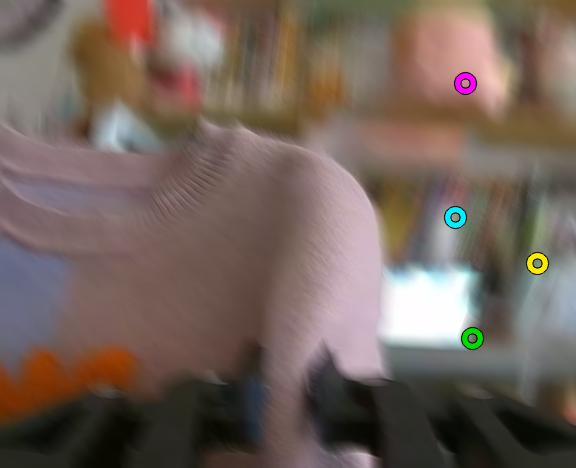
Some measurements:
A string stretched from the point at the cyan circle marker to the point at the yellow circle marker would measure 15 centimetres.
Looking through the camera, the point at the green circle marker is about 53 centimetres away.
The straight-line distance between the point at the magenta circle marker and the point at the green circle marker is 33 centimetres.
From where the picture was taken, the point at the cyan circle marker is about 63 centimetres away.
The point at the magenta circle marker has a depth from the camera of 59 centimetres.
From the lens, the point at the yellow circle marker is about 52 centimetres away.
